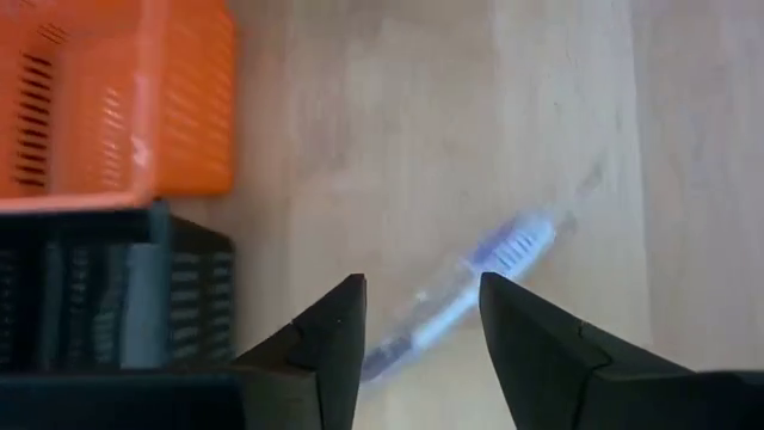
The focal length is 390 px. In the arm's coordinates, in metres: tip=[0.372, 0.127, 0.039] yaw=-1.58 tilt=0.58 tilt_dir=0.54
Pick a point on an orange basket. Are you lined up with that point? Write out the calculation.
Orange basket: at (117, 65)
Going straight down, the gripper lands at: (447, 282)
Gap right in the picture ≈ -0.177 m
Gap up in the picture ≈ 0.116 m
Picture right, in the arm's axes = (cos(yaw), sin(yaw)) = (cos(-1.58), sin(-1.58)) = (-0.009, -1.000)
Picture up, in the arm's axes = (-sin(yaw), cos(yaw)) = (1.000, -0.009)
Move = gap right × picture right + gap up × picture up = -0.177 × (-0.009, -1.000) + 0.116 × (1.000, -0.009) = (0.118, 0.176) m
New position = tip + move = (0.372, 0.127) + (0.118, 0.176) = (0.490, 0.303) m
Length of the move = √(0.118² + 0.176²) = 0.212 m
Lined up (within 0.02 m)? 0.212 ≥ 0.02, so no
